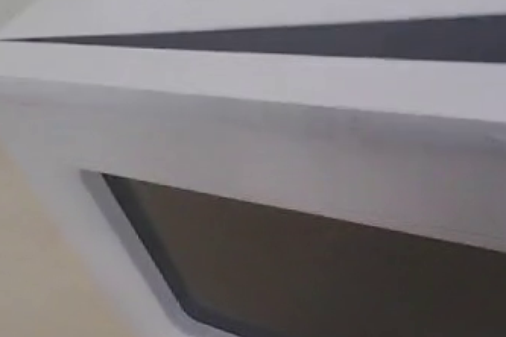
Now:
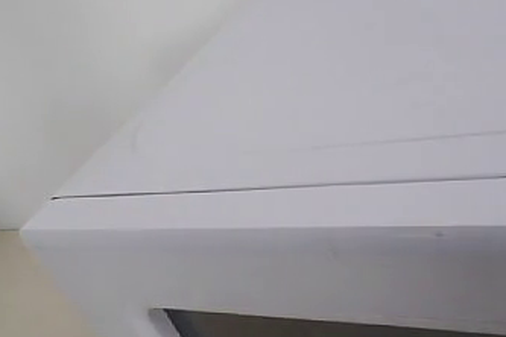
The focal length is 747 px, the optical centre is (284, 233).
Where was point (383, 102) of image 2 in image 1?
out of view
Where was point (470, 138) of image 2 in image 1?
out of view
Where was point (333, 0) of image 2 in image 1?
out of view
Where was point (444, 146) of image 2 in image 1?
out of view
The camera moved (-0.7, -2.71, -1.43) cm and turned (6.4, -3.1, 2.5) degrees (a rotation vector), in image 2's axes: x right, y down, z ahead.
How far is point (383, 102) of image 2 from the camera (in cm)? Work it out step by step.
Match in image 1: out of view, so can't triangulate
Estimated depth: about 34.3 cm
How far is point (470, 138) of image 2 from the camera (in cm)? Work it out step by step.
Match in image 1: out of view, so can't triangulate
Estimated depth: about 29.0 cm
